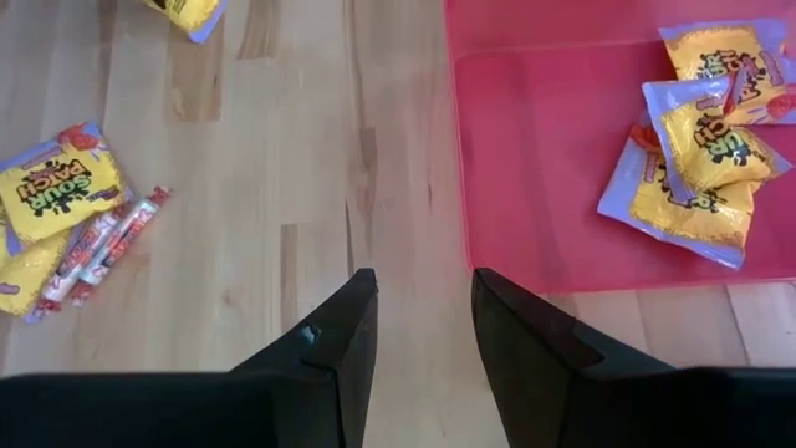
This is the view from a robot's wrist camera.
How far must the fingertips go to be at the packet at <62, 184>? Tell me briefly.
About 10.9 inches from the packet at <62, 184>.
From the wrist camera view, how far is the pink basket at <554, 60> from the fingertips? Tell me briefly.
My estimate: 9.6 inches.
